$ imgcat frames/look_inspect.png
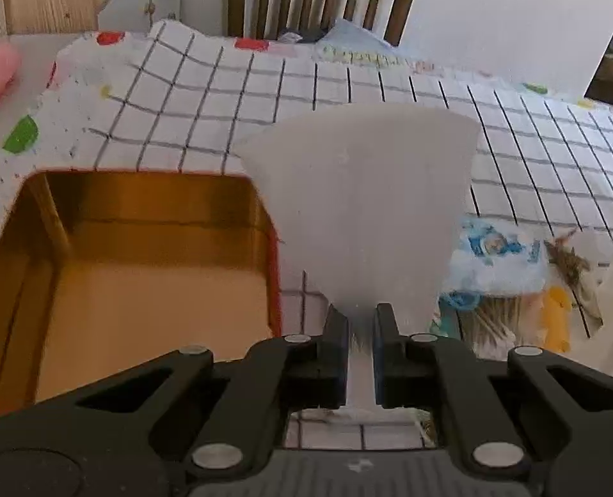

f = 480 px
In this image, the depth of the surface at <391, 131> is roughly fifteen centimetres.
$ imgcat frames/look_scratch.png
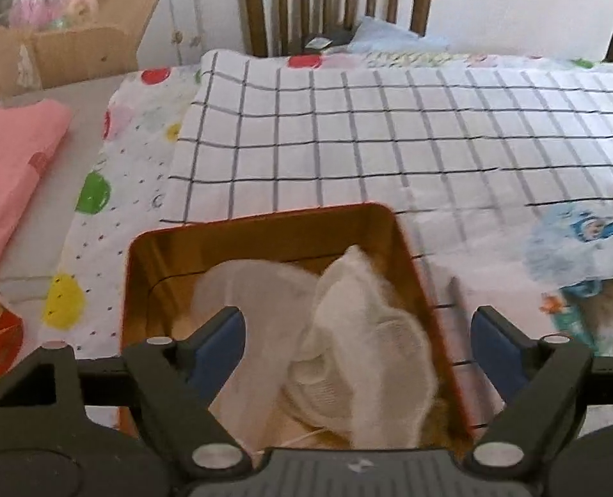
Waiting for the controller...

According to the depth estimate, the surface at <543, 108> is forty-nine centimetres from the camera.
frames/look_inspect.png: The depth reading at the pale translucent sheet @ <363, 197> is fifteen centimetres.
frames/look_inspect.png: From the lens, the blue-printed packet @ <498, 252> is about thirty-five centimetres away.
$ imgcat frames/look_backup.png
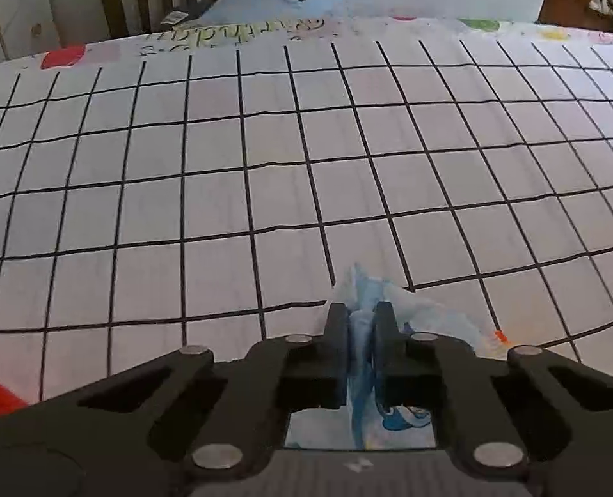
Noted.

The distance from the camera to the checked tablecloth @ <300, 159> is twenty-nine centimetres.
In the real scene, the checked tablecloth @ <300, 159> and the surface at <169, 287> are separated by eleven centimetres, point to point.
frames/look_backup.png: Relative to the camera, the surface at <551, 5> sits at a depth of one hundred ninety-nine centimetres.
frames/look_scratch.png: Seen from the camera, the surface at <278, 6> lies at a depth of one hundred six centimetres.
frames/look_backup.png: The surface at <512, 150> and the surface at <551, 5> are two hundred thirty-three centimetres apart.
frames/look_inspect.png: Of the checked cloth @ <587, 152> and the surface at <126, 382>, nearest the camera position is the surface at <126, 382>.
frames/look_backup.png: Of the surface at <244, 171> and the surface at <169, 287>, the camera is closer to the surface at <169, 287>.
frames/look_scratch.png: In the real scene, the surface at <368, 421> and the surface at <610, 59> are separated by two hundred fifty-two centimetres, point to point.
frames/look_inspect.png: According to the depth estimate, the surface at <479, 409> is seven centimetres from the camera.
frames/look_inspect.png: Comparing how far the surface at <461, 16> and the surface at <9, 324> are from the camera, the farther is the surface at <461, 16>.
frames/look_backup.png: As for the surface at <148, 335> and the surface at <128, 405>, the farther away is the surface at <148, 335>.
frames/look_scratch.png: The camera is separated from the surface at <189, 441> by seven centimetres.
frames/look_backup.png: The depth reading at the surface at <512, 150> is thirty centimetres.
